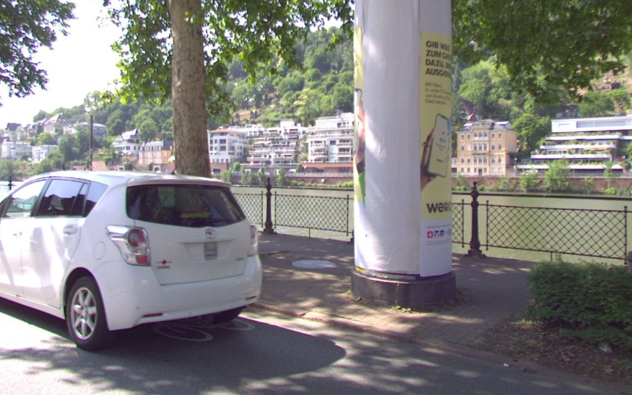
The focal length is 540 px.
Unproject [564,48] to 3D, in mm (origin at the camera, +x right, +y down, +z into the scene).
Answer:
(4706, -2765, 10465)

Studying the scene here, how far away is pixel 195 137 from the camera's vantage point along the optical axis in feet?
30.6

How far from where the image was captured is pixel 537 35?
36.4 feet

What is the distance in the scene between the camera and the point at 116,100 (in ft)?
46.5

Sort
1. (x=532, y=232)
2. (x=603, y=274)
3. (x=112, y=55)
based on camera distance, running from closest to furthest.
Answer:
(x=603, y=274)
(x=532, y=232)
(x=112, y=55)

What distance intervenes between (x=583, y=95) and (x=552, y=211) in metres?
3.54

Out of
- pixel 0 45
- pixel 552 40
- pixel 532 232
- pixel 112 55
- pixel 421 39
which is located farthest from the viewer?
pixel 0 45

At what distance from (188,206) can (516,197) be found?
6.73 meters

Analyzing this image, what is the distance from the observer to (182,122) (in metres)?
9.36

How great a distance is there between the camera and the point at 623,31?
10.2 meters

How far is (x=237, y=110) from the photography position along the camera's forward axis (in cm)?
1345

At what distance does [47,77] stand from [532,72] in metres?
27.7

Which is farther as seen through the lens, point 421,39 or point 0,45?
point 0,45

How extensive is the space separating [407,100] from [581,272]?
4.48 m

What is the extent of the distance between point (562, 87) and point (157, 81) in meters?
8.92

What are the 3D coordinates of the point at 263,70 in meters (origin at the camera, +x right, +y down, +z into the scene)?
(-1.48, -3.49, 15.07)

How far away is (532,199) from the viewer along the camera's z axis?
9106 mm

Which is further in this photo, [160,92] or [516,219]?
[160,92]

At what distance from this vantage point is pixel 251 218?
4409 millimetres

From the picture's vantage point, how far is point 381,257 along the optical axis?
33.0 ft

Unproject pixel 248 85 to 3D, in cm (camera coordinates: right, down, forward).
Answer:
(-193, -307, 1500)

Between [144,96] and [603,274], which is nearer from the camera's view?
[603,274]

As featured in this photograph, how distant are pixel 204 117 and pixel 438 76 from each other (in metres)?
4.61
